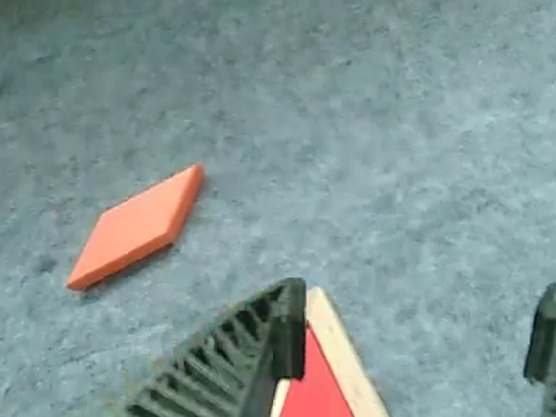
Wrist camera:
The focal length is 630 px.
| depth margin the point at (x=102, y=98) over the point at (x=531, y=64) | 72 millimeters |
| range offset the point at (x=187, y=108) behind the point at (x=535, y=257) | 82 millimeters |
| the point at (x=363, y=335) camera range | 236 millimeters |
